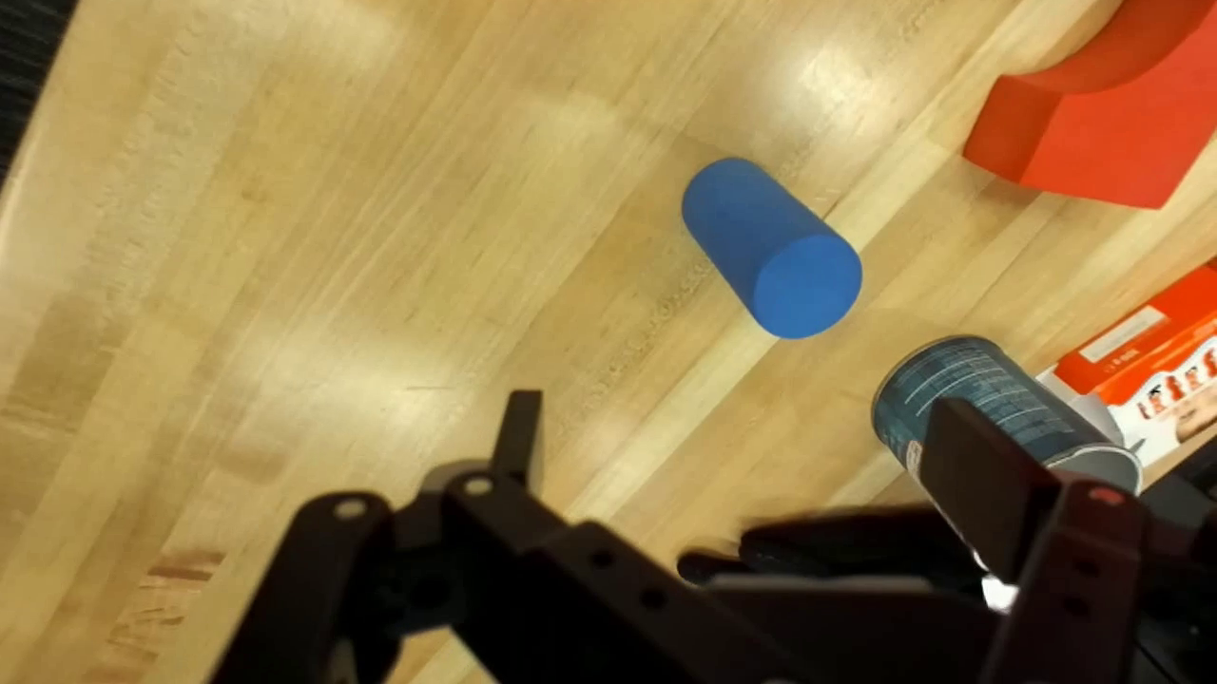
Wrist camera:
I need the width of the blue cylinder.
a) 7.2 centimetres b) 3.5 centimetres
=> b
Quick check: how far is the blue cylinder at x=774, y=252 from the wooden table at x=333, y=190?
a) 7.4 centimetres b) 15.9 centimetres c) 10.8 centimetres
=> b
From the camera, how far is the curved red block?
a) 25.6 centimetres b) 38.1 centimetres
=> a
